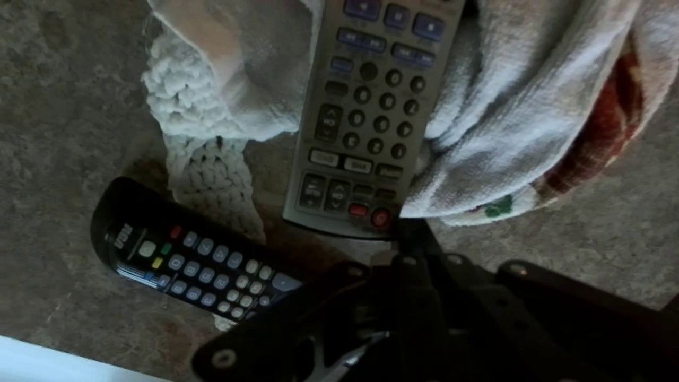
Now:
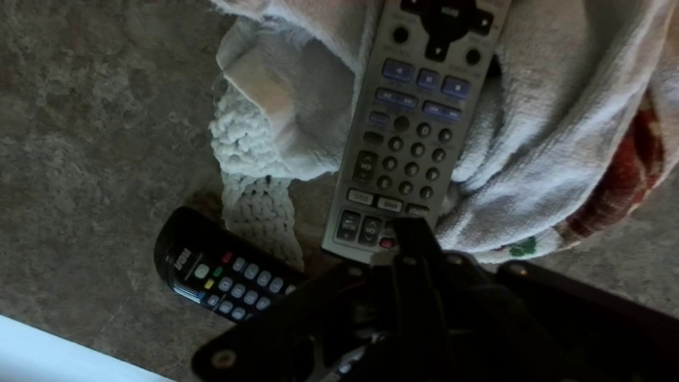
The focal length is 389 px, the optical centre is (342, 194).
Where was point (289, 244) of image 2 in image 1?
[248, 216]
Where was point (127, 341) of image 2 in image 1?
[70, 331]
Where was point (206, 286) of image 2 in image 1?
[153, 266]
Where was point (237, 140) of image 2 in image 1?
[177, 93]
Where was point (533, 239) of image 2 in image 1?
[510, 197]
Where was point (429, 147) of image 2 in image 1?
[400, 98]
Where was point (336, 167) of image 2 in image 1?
[295, 125]
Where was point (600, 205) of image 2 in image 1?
[579, 158]
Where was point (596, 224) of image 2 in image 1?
[574, 179]
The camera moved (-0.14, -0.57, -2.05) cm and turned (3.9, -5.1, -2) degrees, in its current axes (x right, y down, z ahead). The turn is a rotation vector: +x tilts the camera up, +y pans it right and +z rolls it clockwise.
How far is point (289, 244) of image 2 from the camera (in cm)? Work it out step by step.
In image 1: (248, 216)
Lens distortion: small
With the camera's turn undone = (248, 216) rotated by (-3.9, 5.1, 2) degrees = (282, 239)
Parallax in x = 282 - 289 = -7 px, too small to triangulate
Depth ≈ 24.9 cm
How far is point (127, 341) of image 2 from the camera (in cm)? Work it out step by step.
In image 1: (70, 331)
Lens distortion: small
With the camera's turn undone = (70, 331) rotated by (-3.9, 5.1, 2) degrees = (108, 344)
Parallax in x = 108 - 127 = -19 px
Pixels from centre = 108 - 342 = -234 px
Depth = (focal length * move right - pixels from centre * move ahead) / parallax = (389 * (-0.14) - (-234) * (-2.05)) / (-19) = (-54.46 - 479.7) / (-19) = -534.16 / (-19) = 28.1 cm
